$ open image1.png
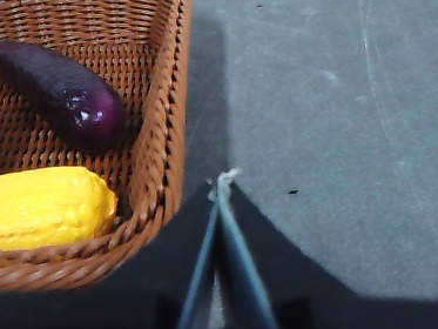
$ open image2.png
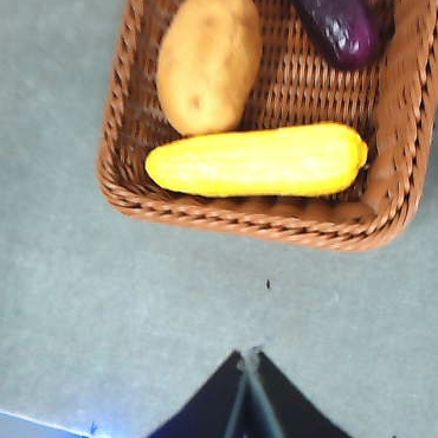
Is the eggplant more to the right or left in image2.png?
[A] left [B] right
[B] right

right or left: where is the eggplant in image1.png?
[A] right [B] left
[B] left

